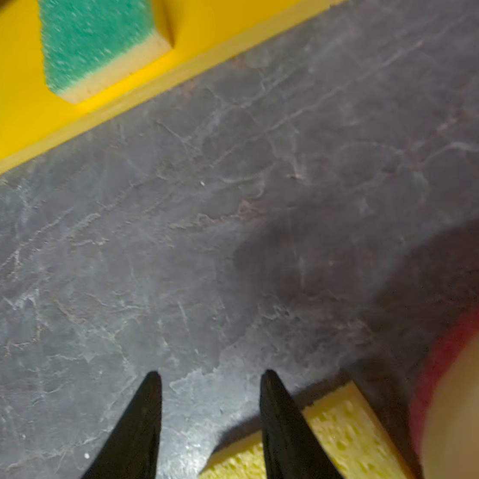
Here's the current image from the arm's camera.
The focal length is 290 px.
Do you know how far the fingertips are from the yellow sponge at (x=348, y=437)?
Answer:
Around 55mm.
